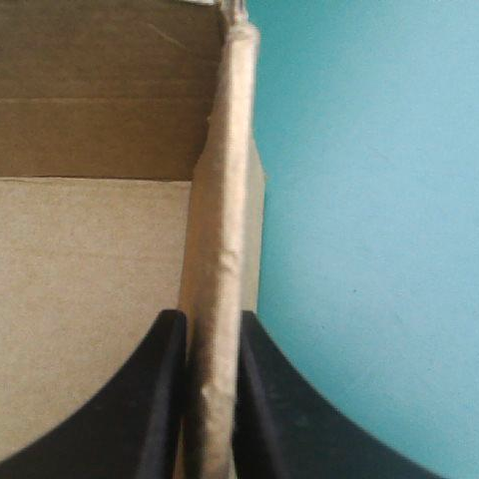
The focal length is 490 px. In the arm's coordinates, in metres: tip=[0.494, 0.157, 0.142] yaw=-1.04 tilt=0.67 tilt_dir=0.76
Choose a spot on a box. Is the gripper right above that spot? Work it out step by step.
Box: pixel (53, 215)
Going straight down, the gripper lands at: (233, 351)
Error right in the image ≈ -0.074 m
Error up in the image ≈ 0.052 m
Image right, in the arm's axes = (cos(yaw), sin(yaw)) = (cos(-1.04), sin(-1.04)) = (0.506, -0.862)
Image up, in the arm's axes = (-sin(yaw), cos(yaw)) = (0.862, 0.506)
Move = error right * image right + error up * image up = -0.074 * (0.506, -0.862) + 0.052 * (0.862, 0.506) = (0.007, 0.090) m
Goal = tip + move = (0.494, 0.157) + (0.007, 0.090) = (0.501, 0.247) m
Length of the move = sqrt(0.007^2 + 0.090^2) = 0.090 m
Lined up (within 0.02 m)? 0.090 >= 0.02, so no
